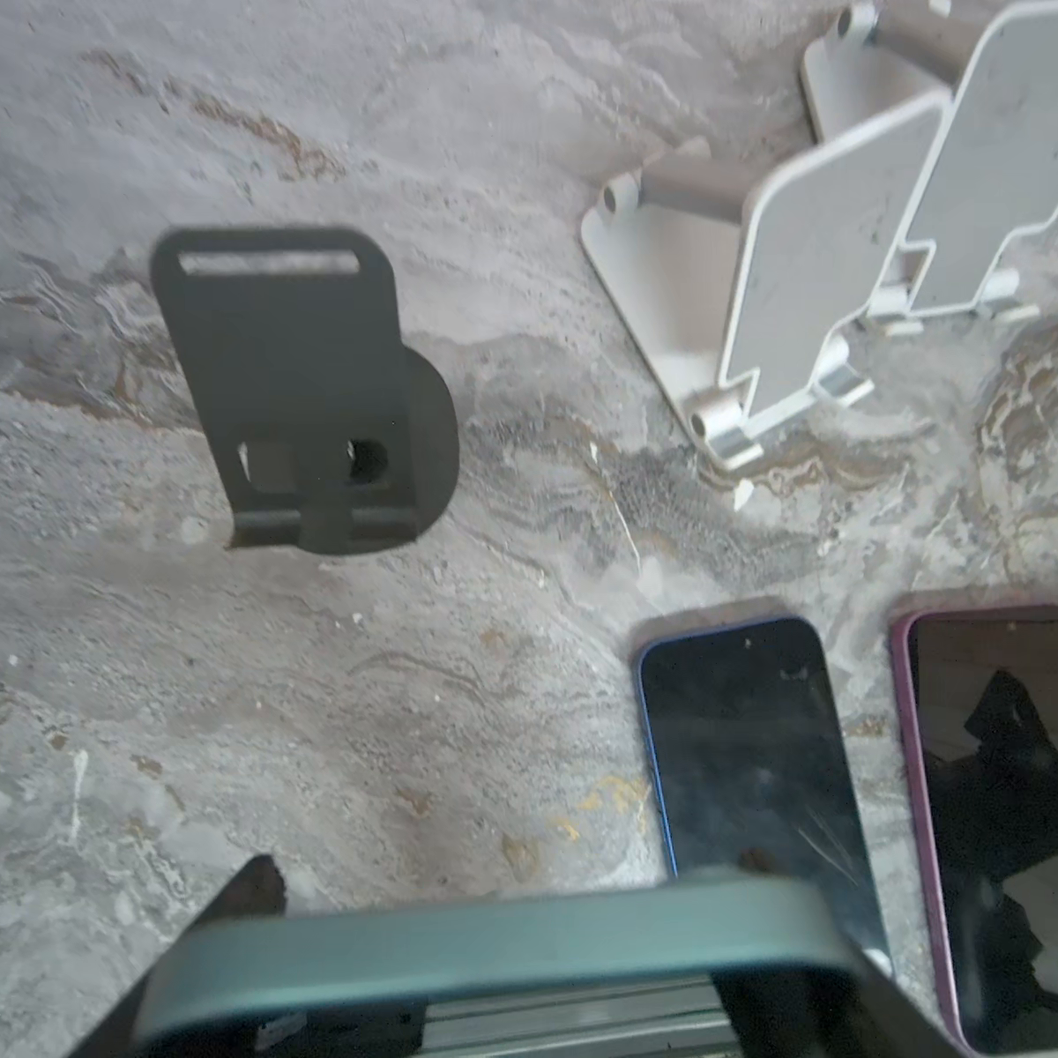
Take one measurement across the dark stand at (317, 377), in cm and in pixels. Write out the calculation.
Physical span ≈ 6.0 cm
Opposite edges: (199, 415), (411, 348)
Span in pixels = √((411 - 199)² + (415 - 348)²) = 222 px
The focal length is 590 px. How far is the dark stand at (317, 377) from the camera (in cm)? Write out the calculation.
Depth = focal length × physical span / span in pixels = 590 × 6.0 / 222 = 15.9 cm
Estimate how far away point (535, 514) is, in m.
0.23
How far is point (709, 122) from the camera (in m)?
0.26
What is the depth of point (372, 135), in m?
0.26
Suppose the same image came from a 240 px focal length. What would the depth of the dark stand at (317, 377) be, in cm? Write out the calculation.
Depth = focal length × physical span / span in pixels = 240 × 6.0 / 222 = 6.5 cm
